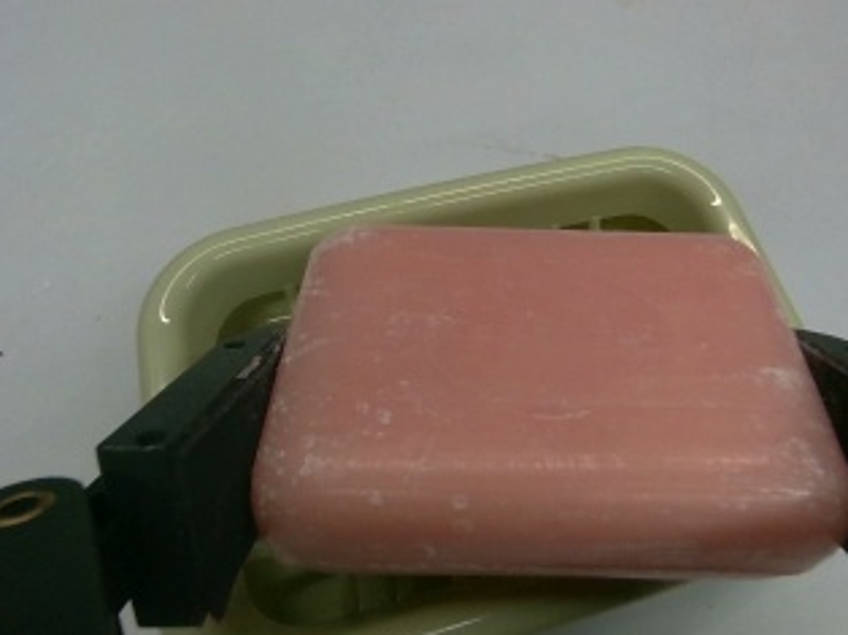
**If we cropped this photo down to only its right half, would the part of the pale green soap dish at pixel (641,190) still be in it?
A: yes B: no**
A

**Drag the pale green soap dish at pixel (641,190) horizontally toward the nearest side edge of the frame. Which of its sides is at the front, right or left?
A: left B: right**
B

